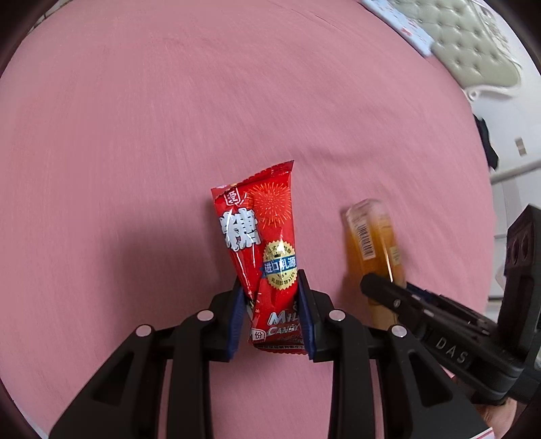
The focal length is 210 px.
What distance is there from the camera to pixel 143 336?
0.197 ft

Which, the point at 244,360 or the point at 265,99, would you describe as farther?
the point at 265,99

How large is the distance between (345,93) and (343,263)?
0.693ft

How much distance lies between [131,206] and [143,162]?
35mm

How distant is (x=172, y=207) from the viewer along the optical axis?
13.5 cm

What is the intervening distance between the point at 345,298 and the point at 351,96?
0.242m

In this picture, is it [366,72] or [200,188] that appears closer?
[200,188]

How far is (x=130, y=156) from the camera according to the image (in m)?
0.129

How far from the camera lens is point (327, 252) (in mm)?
168

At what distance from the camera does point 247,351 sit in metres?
0.135

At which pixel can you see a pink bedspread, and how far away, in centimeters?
(169,135), 14.2 centimeters

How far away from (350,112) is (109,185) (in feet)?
0.849

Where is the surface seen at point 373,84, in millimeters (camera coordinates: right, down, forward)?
(164, -227, 248)

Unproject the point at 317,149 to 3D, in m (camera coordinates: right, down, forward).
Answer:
(0.043, -0.071, 0.183)

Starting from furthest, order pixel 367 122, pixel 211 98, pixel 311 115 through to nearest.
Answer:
pixel 367 122 → pixel 311 115 → pixel 211 98

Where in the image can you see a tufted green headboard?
(473,44)

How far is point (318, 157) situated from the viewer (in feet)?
0.595

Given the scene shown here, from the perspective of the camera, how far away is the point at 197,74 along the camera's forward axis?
0.158m

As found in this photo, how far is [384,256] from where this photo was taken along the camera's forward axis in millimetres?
154
